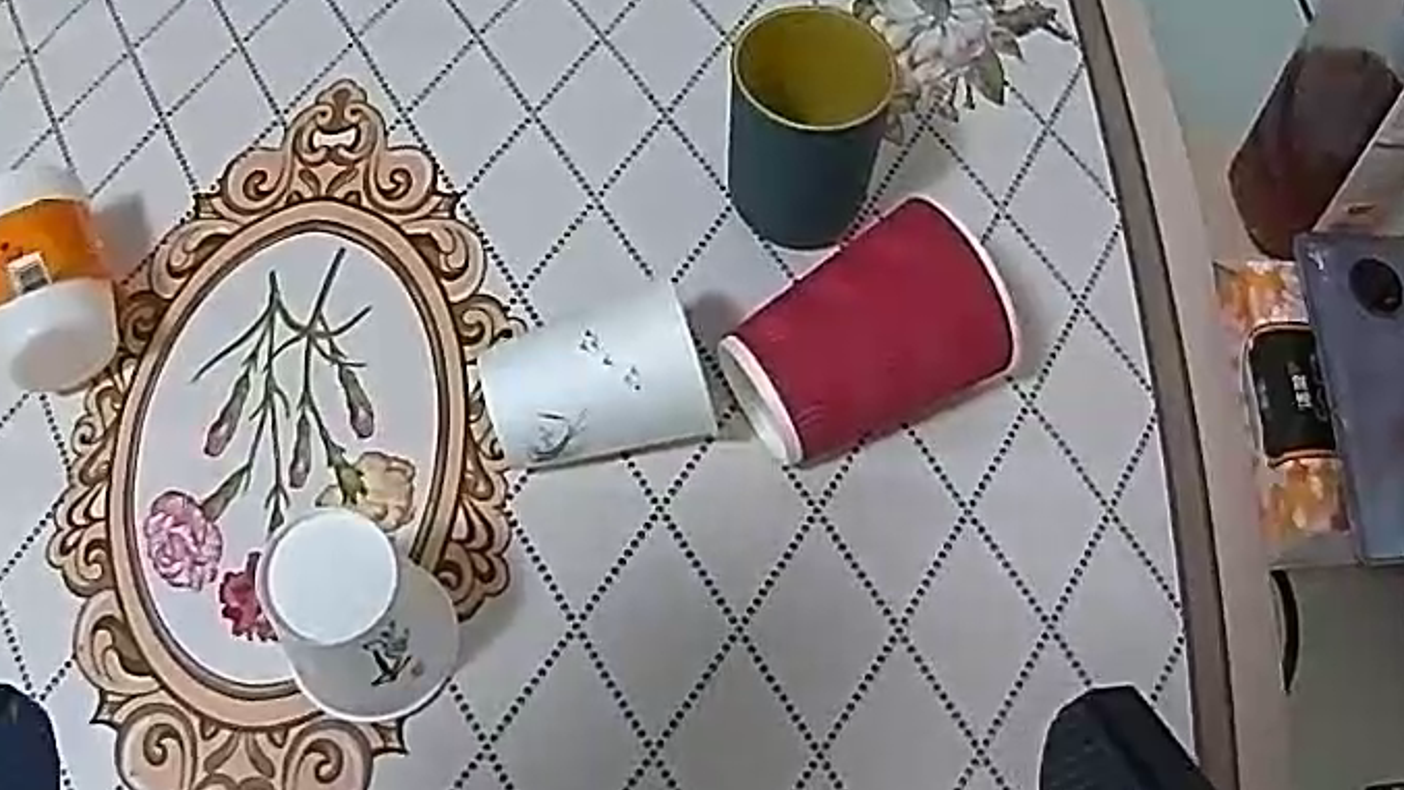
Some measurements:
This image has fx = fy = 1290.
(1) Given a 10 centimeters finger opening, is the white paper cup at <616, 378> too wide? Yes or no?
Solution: No.
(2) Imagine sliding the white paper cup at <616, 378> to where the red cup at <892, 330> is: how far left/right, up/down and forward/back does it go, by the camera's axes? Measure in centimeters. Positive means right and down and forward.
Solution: [11.2, -1.9, -0.5]
